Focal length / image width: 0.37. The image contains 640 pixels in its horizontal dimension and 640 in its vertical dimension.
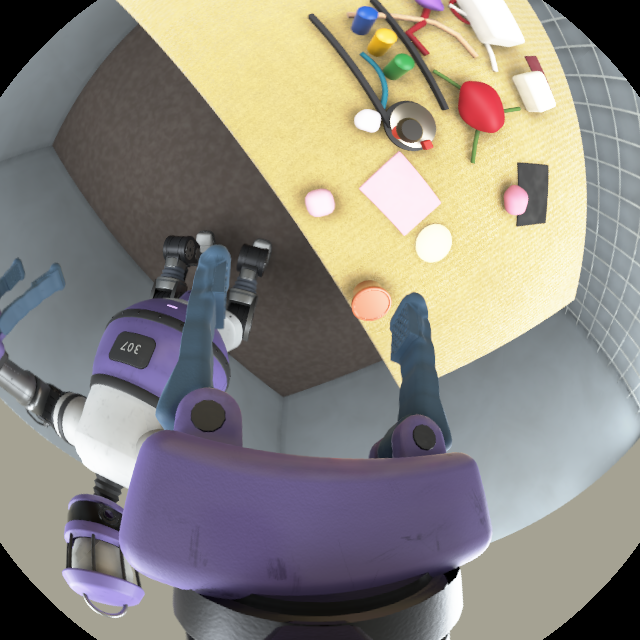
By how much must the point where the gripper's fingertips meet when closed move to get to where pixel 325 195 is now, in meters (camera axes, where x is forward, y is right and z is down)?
(0.255, 0.011, -0.209)

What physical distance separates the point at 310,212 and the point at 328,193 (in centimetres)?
5.1

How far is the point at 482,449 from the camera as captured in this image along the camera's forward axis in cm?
100.0

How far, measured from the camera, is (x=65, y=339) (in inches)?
25.12

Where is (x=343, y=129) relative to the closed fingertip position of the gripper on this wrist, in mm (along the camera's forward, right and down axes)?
(204, 46, -339)

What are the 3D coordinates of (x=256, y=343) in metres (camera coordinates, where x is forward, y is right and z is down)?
(1.709, -0.475, 0.176)

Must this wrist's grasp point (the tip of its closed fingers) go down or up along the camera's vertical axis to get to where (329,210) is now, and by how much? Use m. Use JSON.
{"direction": "up", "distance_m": 0.187}

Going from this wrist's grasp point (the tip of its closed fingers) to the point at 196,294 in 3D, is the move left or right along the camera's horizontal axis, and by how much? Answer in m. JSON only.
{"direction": "left", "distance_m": 0.050}

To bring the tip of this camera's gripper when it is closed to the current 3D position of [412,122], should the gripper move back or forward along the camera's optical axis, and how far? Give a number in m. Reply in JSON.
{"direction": "forward", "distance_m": 0.090}

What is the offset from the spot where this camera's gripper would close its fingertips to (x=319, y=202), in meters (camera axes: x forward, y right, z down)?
(0.260, 0.000, -0.197)

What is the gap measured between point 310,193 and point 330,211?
52 millimetres

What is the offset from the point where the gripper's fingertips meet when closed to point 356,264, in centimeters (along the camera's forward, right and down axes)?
(39.4, 8.6, -10.9)

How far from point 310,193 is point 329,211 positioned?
0.05 m

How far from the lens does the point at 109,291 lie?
0.97 metres

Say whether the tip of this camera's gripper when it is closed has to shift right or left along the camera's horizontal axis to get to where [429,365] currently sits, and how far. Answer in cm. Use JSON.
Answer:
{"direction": "right", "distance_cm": 5.0}

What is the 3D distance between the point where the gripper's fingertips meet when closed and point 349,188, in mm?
378

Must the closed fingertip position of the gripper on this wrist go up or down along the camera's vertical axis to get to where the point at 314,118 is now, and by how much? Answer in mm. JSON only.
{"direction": "up", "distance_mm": 354}

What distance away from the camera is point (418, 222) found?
0.46 metres

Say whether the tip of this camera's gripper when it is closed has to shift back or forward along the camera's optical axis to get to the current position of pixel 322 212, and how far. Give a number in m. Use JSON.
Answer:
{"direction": "forward", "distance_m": 0.275}

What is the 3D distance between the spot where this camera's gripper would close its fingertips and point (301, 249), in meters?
1.19
